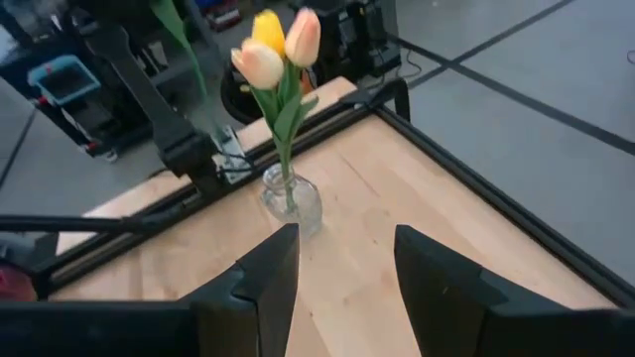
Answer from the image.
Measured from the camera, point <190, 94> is 2.84 m away.
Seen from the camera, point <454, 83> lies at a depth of 2.08 m.
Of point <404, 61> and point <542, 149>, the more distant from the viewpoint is point <404, 61>.
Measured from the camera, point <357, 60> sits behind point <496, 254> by 1.85 m.
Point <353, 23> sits 2.07 m from the camera.
